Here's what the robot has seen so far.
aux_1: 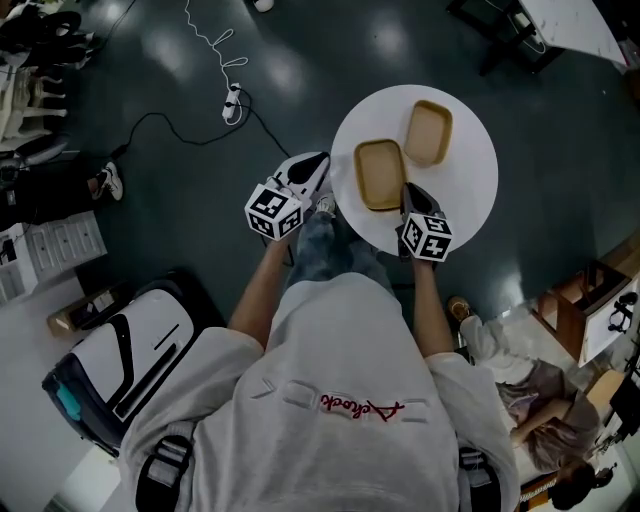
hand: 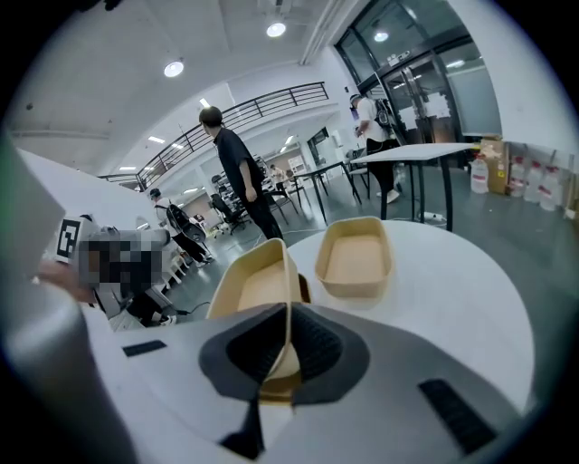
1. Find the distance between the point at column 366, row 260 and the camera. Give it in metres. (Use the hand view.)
0.23
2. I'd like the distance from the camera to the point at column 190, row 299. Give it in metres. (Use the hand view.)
1.60
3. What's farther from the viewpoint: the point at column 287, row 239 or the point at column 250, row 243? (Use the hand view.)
point at column 250, row 243
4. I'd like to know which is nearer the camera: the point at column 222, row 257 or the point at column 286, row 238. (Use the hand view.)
point at column 286, row 238
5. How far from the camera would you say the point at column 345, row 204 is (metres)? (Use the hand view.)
2.22
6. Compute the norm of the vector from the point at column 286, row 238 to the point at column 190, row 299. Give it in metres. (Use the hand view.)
1.68
